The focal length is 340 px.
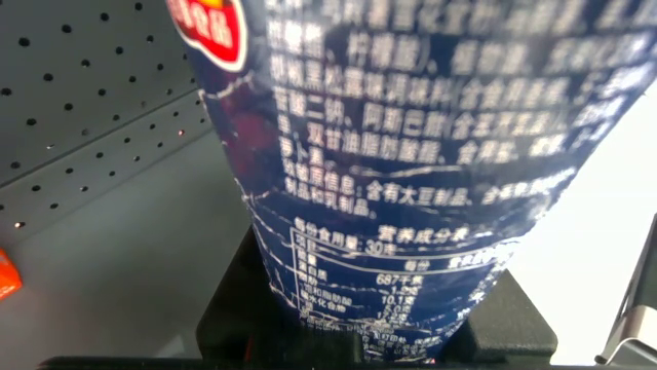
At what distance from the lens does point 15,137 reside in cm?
22.8

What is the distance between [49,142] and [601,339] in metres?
0.507

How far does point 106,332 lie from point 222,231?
0.109 metres

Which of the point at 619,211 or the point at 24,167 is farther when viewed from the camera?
the point at 619,211

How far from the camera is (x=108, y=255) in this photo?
27.0cm

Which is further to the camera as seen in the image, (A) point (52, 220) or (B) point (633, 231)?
(B) point (633, 231)

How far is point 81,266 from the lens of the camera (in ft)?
0.861

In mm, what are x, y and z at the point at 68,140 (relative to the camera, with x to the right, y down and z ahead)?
(-200, -38, 256)

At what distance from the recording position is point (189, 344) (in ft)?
0.782

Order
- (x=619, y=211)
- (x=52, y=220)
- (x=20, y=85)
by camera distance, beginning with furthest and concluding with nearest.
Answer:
(x=619, y=211)
(x=52, y=220)
(x=20, y=85)

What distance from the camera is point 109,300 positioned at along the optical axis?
25.1cm

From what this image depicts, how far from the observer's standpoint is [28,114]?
22.6 centimetres

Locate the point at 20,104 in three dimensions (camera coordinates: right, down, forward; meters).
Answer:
(-0.204, -0.056, 0.220)

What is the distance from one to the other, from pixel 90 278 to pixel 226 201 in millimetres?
120

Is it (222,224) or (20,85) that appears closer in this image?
(20,85)

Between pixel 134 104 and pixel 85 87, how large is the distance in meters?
0.039

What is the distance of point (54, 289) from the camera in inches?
9.83

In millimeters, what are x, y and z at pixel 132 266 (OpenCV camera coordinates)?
(-157, 62, 268)

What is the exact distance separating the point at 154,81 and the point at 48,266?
168mm

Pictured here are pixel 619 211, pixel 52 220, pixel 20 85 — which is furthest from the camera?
pixel 619 211

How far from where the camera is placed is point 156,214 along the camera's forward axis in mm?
298

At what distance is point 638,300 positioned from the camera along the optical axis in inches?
12.63
